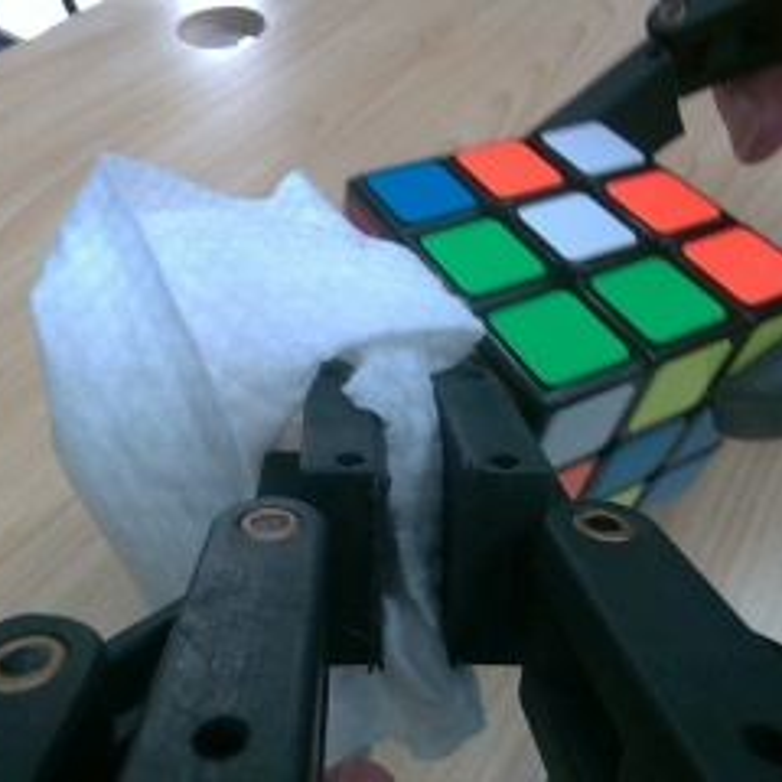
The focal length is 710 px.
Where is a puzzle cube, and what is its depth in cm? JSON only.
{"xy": [633, 294], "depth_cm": 10.3}
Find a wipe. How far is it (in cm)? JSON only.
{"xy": [206, 291], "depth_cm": 9.1}
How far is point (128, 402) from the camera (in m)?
0.094
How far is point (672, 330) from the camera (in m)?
0.099
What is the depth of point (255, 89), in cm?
35.4
